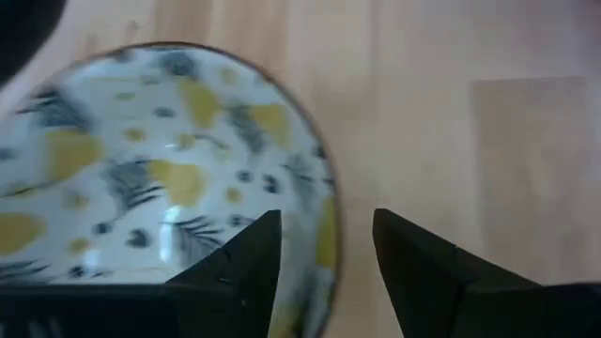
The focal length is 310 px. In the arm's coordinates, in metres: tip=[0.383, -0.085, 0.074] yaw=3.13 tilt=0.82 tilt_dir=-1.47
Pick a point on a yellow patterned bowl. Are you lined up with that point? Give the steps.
Yellow patterned bowl: pixel (160, 144)
Going straight down, the gripper lands at: (332, 241)
Gap right in the picture ≈ -0.085 m
Gap up in the picture ≈ 0.049 m
Picture right, in the arm's axes = (cos(yaw), sin(yaw)) = (cos(3.13), sin(3.13)) = (-1.000, 0.012)
Picture up, in the arm's axes = (-sin(yaw), cos(yaw)) = (-0.012, -1.000)
Move = gap right × picture right + gap up × picture up = -0.085 × (-1.000, 0.012) + 0.049 × (-0.012, -1.000) = (0.084, -0.050) m
New position = tip + move = (0.383, -0.085) + (0.084, -0.050) = (0.467, -0.135) m
Length of the move = √(0.084² + (-0.050)²) = 0.098 m
Lined up (within 0.02 m)? 0.098 ≥ 0.02, so no
